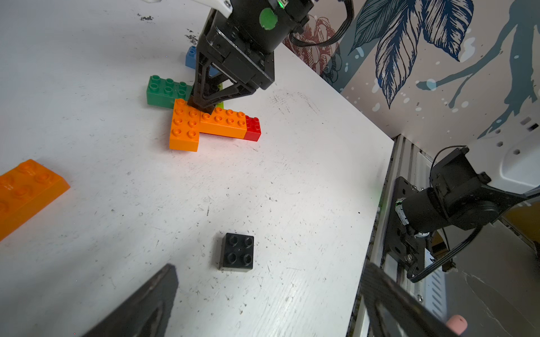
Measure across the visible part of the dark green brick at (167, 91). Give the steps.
Physical size: about 3.6 cm
Opposite edges: (164, 107), (171, 79)
Size in pixels = sqrt((171 - 164)^2 + (107 - 79)^2) = 29 px
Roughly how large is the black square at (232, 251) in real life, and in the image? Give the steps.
Physical size: about 3.2 cm
Opposite edges: (221, 250), (253, 254)
Size in pixels = sqrt((253 - 221)^2 + (254 - 250)^2) = 32 px
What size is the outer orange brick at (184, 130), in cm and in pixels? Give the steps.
Physical size: about 5.7 cm
Opposite edges: (183, 150), (187, 105)
Size in pixels = sqrt((187 - 183)^2 + (150 - 105)^2) = 45 px
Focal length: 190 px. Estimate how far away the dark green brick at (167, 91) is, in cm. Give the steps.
Depth = focal length * physical size / size in pixels = 190 * 3.6 / 29 = 23.6 cm
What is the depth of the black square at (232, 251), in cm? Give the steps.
Depth = focal length * physical size / size in pixels = 190 * 3.2 / 32 = 19.0 cm
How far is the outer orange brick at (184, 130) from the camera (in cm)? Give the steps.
Depth = focal length * physical size / size in pixels = 190 * 5.7 / 45 = 24.1 cm
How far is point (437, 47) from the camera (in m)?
0.439
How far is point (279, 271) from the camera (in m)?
0.224
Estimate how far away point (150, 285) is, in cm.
7.7
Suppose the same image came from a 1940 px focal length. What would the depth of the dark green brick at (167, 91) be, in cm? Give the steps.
Depth = focal length * physical size / size in pixels = 1940 * 3.6 / 29 = 240.8 cm
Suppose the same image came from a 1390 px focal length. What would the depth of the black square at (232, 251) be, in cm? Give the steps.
Depth = focal length * physical size / size in pixels = 1390 * 3.2 / 32 = 139.0 cm
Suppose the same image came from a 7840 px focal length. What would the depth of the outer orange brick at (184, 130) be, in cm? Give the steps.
Depth = focal length * physical size / size in pixels = 7840 * 5.7 / 45 = 993.1 cm
